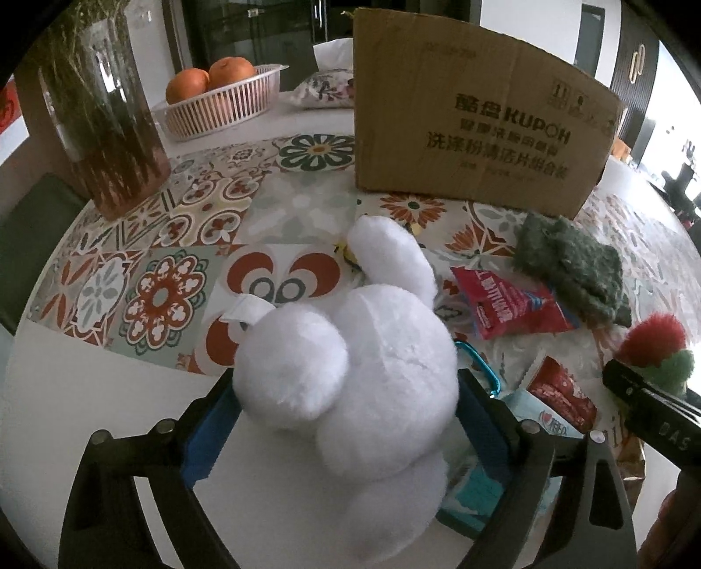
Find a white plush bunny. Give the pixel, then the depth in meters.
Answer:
(364, 363), 0.085 meters

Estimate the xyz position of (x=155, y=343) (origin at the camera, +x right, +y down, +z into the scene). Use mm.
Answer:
(-128, 30, 145)

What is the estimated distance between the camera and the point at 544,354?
0.418ft

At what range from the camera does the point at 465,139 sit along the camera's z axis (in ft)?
0.516

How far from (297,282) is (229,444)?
4.11 inches

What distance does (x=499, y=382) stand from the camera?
0.415 feet

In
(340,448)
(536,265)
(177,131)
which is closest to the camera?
(340,448)

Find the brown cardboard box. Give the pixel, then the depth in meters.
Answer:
(478, 118), 0.140 meters

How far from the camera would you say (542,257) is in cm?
14.8

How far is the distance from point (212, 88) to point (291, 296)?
0.376 m

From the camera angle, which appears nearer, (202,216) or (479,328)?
(479,328)

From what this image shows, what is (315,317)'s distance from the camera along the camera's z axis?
8.8 cm

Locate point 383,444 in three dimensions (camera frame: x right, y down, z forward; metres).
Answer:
(0.011, 0.046, 0.075)

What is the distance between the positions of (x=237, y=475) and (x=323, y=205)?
196 mm

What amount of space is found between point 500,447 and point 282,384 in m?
0.069

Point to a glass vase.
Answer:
(110, 127)

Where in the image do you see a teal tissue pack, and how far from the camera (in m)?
[478,490], 0.078 m

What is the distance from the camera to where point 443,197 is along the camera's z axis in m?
0.209

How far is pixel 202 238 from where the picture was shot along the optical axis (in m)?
0.194

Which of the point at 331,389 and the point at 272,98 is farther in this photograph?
the point at 272,98

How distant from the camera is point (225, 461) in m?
0.109
